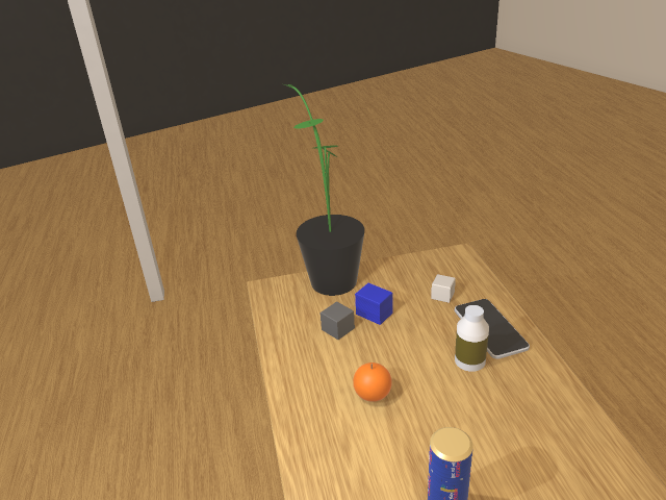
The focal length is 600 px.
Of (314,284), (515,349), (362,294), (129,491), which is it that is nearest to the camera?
(515,349)

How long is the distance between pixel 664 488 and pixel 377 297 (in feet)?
1.78

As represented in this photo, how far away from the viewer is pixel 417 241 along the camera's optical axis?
2727 millimetres

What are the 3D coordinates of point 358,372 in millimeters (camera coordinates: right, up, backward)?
(41, -199, -977)

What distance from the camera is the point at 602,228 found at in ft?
8.94

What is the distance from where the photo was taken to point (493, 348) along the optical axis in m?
1.07

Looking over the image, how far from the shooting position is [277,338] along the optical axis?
1138 millimetres

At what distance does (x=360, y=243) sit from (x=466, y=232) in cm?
167.1

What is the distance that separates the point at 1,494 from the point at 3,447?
0.18 meters

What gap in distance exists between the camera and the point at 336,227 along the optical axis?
4.017 ft

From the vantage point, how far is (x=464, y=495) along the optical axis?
30.53 inches

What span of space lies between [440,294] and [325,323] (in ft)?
0.80

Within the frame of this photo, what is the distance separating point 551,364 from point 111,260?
86.45 inches

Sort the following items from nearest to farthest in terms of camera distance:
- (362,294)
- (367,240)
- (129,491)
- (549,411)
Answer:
(549,411), (362,294), (129,491), (367,240)

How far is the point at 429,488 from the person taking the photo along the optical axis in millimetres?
791

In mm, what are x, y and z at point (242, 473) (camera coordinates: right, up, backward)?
(-259, -643, -1730)

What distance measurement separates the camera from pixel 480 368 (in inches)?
40.75

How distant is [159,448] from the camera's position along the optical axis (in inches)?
71.78

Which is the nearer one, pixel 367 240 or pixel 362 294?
pixel 362 294

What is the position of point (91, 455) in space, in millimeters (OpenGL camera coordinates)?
(-731, -621, -1815)

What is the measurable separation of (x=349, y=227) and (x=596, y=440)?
1.924ft

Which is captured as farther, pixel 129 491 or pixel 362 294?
pixel 129 491

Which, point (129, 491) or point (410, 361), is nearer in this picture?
point (410, 361)
